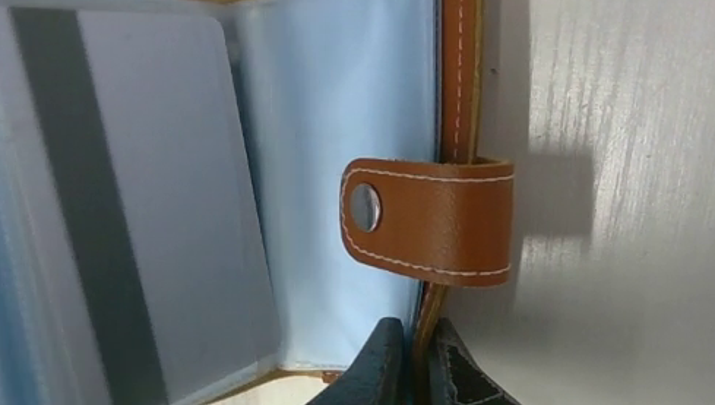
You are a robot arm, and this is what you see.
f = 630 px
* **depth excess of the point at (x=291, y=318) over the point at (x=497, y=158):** 3.3 cm.
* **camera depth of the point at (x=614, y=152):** 11.7 cm.
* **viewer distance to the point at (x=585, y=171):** 12.1 cm.
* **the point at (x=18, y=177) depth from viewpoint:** 11.8 cm.
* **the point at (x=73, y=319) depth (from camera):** 12.4 cm.
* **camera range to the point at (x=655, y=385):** 11.7 cm.
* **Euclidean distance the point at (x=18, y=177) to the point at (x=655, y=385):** 12.5 cm.
